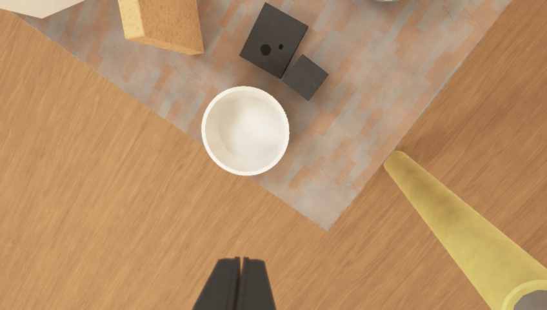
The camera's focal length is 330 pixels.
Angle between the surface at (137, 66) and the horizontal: 0 degrees
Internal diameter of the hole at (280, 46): 0.6 cm
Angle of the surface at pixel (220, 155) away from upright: 12 degrees
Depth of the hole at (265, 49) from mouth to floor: 0.8 cm
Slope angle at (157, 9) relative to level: 90 degrees
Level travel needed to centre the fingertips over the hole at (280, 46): 10.9 cm
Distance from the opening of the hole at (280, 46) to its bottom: 0.6 cm
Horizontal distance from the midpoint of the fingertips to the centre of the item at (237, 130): 6.8 cm
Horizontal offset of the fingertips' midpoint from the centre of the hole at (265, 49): 11.2 cm
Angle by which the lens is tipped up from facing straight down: 14 degrees
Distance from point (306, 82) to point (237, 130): 11.1 cm
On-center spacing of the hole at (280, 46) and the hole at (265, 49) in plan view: 1.9 cm
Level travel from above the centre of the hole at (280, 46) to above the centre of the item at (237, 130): 10.8 cm
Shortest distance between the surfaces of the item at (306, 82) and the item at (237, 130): 2.1 cm
